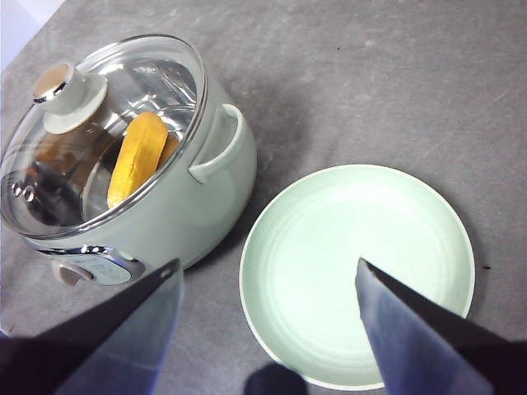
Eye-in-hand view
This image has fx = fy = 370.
**To slide the lid at pixel x=59, y=158 away from the centre of the photo, which side of it should I push, left or right?**
right

**From the camera's view, to catch the smooth yellow corn at pixel x=143, y=143 before it topples sideways into the lid at pixel x=59, y=158, put the support on its left or right side?**
left

**Should someone push the smooth yellow corn at pixel x=143, y=143 rightward, as the camera sees it, to bring it within the gripper's reach?**
yes

